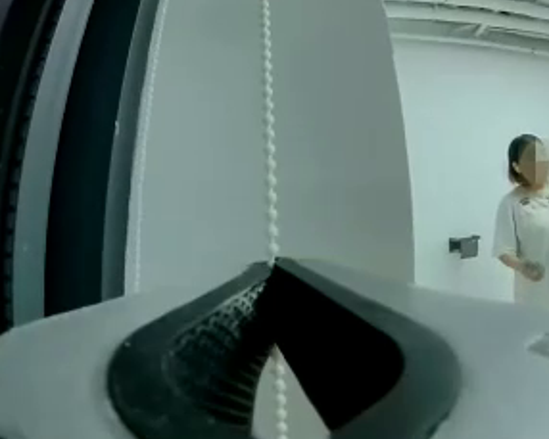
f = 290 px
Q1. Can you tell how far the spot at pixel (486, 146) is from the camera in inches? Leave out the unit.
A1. 67.3

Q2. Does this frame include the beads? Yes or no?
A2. Yes.

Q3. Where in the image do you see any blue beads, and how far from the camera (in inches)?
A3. No blue beads in view.

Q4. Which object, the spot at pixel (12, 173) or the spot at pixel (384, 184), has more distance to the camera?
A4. spot at pixel (384, 184)

